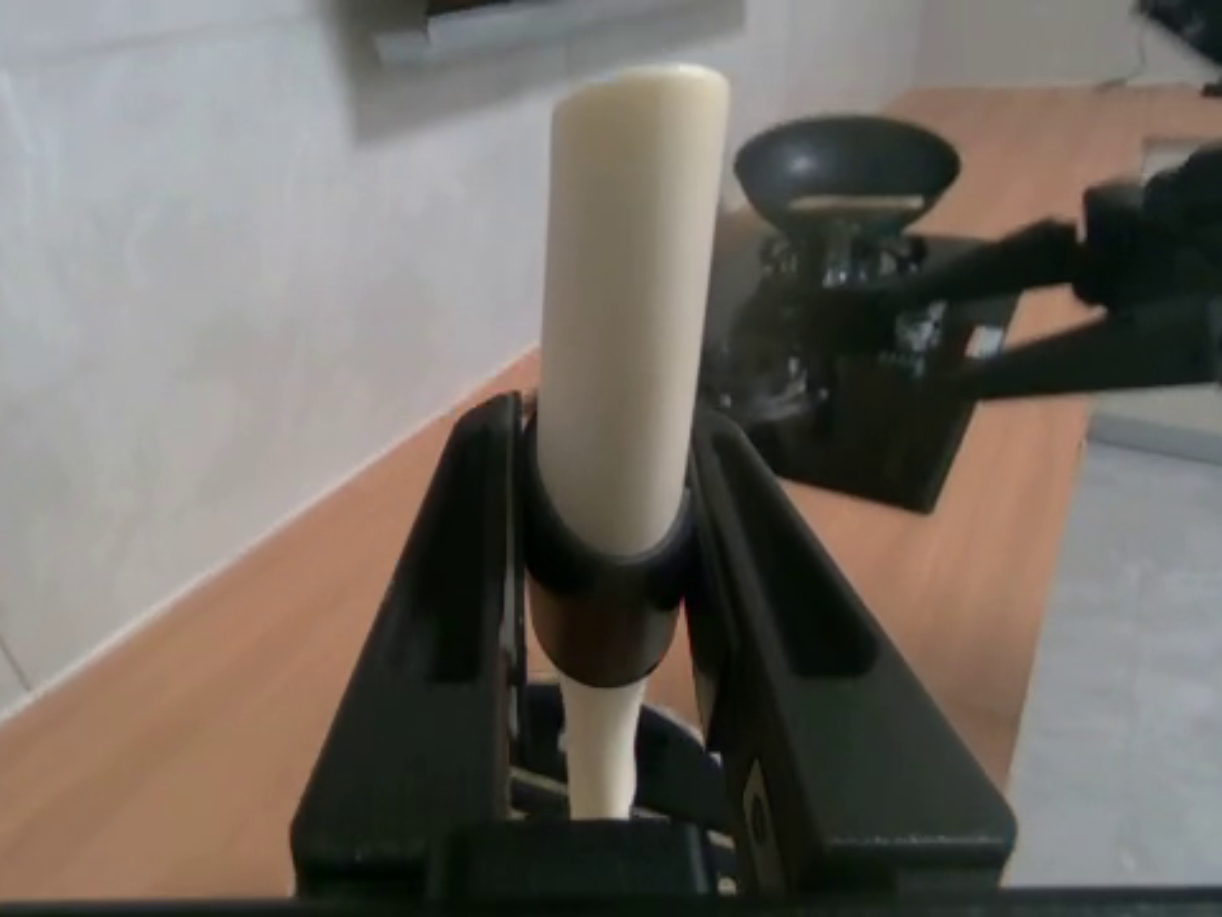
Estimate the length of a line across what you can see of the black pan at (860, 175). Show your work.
True span ≈ 26.3 cm
Opposite edges: (737, 175), (958, 175)
Apparent span = 958 - 737 = 221 px
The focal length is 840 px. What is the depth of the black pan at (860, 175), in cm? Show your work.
Depth = focal length · true span / apparent span = 840 · 26.3 / 221 = 100.0 cm
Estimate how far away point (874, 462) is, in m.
0.730
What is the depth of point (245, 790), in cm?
47.2
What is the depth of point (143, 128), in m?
0.526
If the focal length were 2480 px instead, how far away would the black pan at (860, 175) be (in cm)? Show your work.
Depth = focal length · true span / apparent span = 2480 · 26.3 / 221 = 295.1 cm
